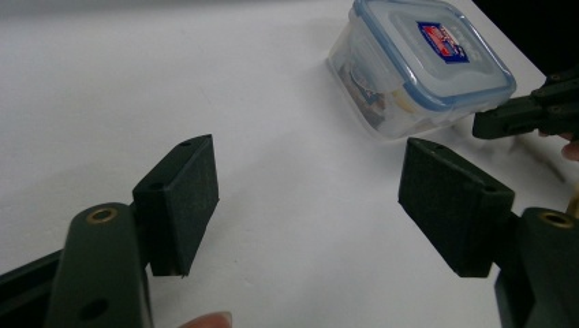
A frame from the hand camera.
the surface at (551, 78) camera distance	231 millimetres
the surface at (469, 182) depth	76 millimetres
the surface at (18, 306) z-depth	57 millimetres
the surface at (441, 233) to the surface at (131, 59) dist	162 millimetres
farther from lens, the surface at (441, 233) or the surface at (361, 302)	the surface at (361, 302)
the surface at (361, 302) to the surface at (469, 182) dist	92 millimetres
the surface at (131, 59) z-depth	154 millimetres
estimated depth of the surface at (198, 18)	189 millimetres
